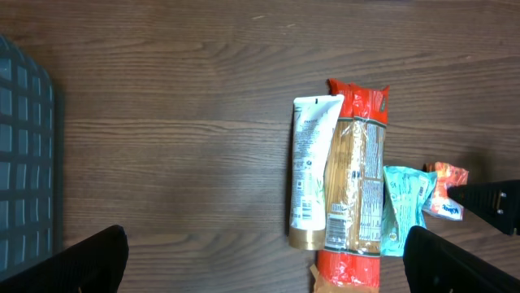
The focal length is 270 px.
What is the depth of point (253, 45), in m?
0.411
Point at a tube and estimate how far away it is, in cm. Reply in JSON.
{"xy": [317, 109], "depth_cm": 37.1}
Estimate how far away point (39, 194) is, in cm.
30.6
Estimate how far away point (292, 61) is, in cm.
41.3
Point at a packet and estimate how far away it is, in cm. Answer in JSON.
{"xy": [441, 207], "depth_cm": 37.2}
